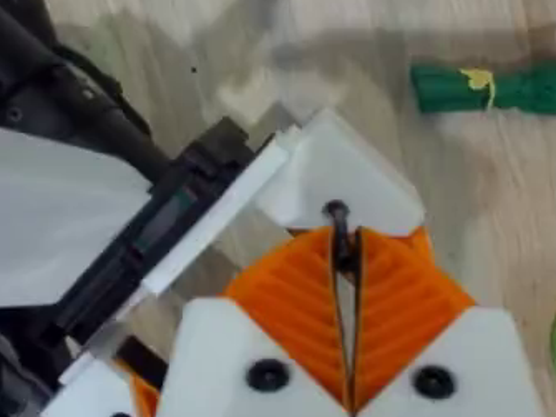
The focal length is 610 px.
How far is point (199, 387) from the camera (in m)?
0.138
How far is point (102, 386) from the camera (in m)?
0.243
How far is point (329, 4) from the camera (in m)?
0.373
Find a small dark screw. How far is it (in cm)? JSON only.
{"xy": [268, 372], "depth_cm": 14.6}
